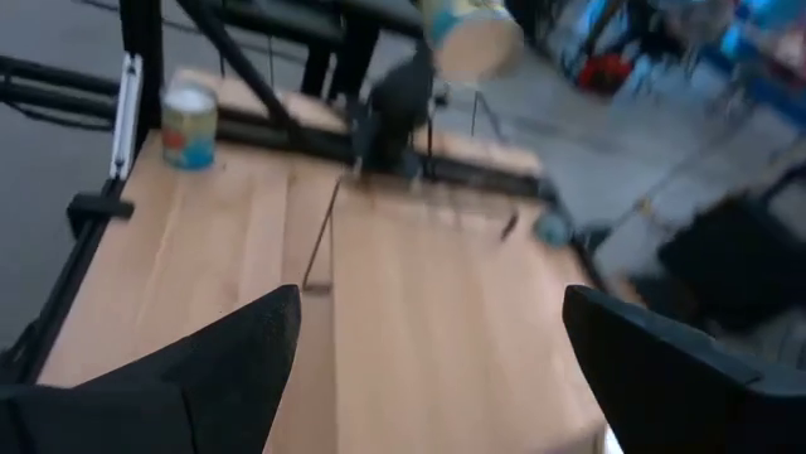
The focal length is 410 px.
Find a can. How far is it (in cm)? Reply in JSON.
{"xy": [189, 100], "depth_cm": 50.9}
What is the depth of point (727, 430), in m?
0.061
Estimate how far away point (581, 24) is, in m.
4.762
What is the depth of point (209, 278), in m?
0.463
